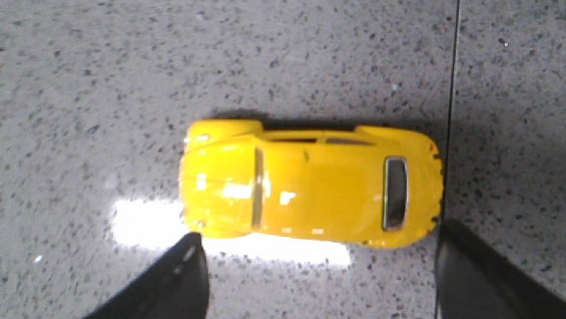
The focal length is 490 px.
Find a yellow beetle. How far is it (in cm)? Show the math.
Position in the image: (364, 185)
Edge pixels: (179, 174), (441, 191)
Span in the image = √((441 − 179)² + (191 − 174)²) = 263 px
True span ≈ 10.3 cm
Depth = focal length × true span / span in the image = 490 × 10.3 / 263 = 19.2 cm
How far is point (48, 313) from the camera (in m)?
0.22
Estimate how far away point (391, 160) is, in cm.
18.0
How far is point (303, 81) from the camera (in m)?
0.21
